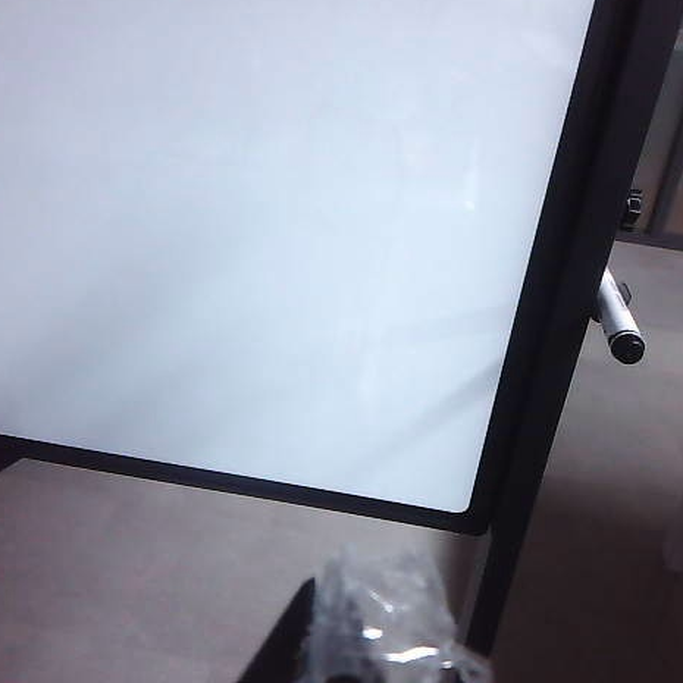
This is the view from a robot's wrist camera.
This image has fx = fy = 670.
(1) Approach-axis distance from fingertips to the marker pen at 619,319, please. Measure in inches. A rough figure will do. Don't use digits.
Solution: nine inches
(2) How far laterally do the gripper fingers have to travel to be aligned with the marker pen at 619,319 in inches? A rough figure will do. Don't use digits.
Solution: right by five inches
